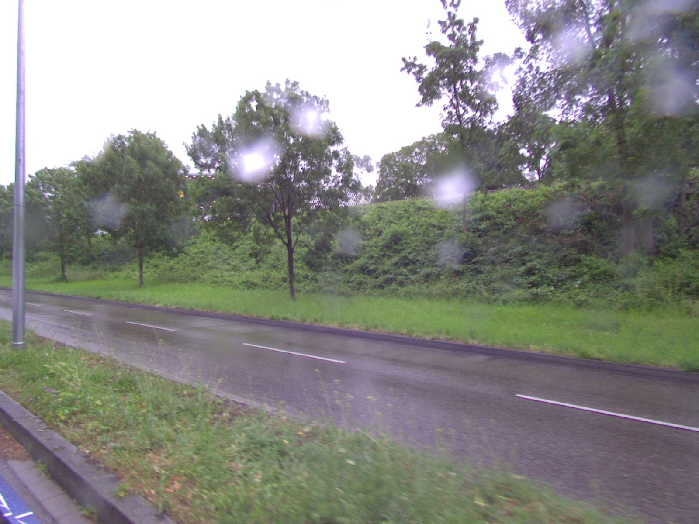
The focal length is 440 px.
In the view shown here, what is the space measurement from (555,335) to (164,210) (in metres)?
24.3

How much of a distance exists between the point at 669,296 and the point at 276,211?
15.0 meters

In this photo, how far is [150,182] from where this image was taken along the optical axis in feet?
95.1

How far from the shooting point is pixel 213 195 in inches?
655

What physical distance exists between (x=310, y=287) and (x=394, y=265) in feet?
14.8

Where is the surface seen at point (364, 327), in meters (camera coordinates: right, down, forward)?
(0.40, 1.72, 11.77)

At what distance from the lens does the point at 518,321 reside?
12155 millimetres

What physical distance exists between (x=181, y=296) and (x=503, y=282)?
15.1 meters

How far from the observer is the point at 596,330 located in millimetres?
10443

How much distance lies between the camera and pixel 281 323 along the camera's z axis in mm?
13440

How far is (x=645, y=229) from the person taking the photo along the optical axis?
16.2 meters

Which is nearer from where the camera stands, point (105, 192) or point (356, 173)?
point (356, 173)

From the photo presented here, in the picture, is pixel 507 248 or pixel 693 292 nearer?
pixel 693 292

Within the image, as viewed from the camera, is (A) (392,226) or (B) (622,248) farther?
(A) (392,226)

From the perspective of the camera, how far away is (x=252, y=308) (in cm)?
1558

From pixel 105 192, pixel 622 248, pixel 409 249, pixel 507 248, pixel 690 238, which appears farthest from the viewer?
pixel 105 192

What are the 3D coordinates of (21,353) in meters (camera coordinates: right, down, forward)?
(-4.90, 1.33, 6.33)

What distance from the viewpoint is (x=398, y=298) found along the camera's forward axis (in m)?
18.2

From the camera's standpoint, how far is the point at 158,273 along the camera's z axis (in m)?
36.8

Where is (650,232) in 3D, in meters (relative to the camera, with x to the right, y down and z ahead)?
(10.83, -1.04, 16.12)

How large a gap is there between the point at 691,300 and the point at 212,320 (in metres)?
15.0

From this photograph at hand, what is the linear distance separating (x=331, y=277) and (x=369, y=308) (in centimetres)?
838

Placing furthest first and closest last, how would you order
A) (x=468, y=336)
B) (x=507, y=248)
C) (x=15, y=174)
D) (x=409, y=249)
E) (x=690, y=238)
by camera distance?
(x=409, y=249) > (x=507, y=248) > (x=690, y=238) > (x=468, y=336) > (x=15, y=174)
